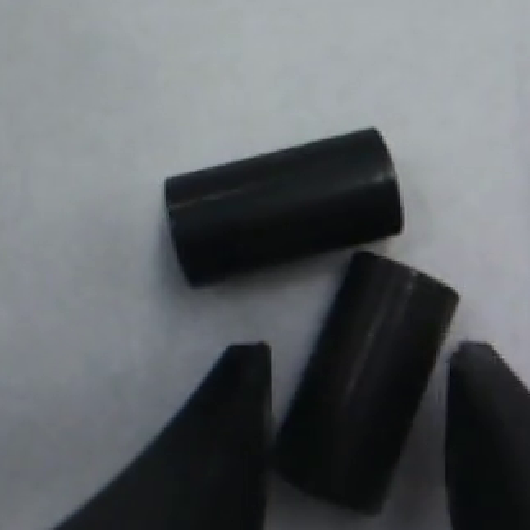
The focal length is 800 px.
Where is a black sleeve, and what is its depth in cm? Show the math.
Pixel: (365, 384)
Edges: (318, 498), (406, 266)
Apparent size = √((406 − 318)² + (498 − 266)²) = 248 px
Actual size ≈ 3.5 cm
Depth = focal length × actual size / apparent size = 800 × 3.5 / 248 = 11.3 cm
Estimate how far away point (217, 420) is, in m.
0.09
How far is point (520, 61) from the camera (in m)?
0.15
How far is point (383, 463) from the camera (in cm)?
12.0
